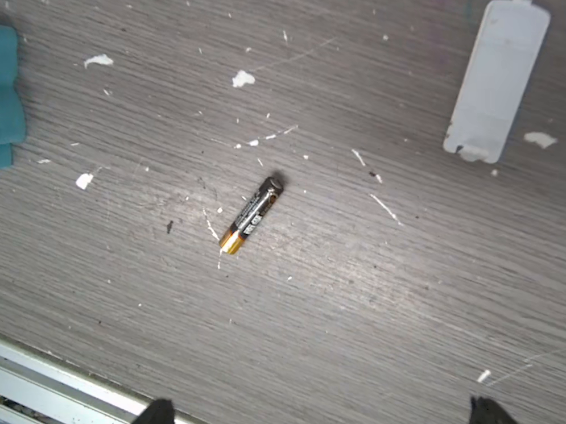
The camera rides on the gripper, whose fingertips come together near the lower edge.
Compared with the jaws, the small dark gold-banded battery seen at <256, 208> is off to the left.
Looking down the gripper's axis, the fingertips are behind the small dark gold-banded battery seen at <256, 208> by 4 inches.
